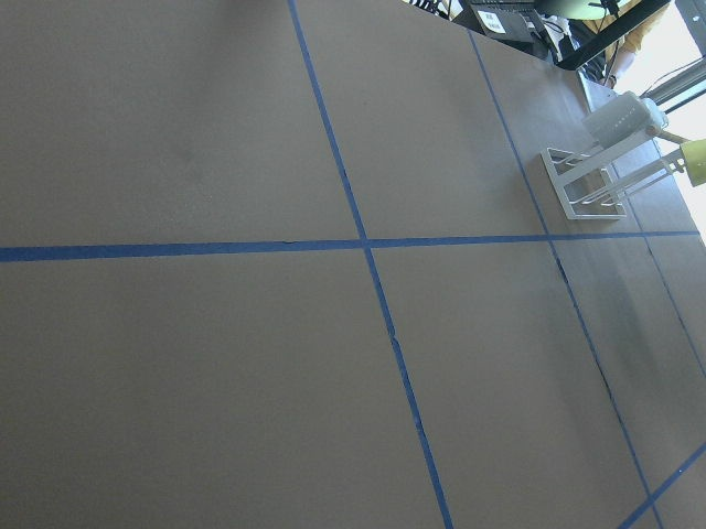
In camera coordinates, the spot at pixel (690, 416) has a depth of 0.888 meters.
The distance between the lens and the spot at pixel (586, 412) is 0.686 meters.
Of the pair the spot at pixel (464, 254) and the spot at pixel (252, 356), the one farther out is the spot at pixel (464, 254).
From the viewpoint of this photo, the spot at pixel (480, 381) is 0.575 meters away.
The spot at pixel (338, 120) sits 0.587 meters from the camera.
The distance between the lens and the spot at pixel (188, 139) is 0.451 meters.
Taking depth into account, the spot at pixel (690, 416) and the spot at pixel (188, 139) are 0.928 meters apart.
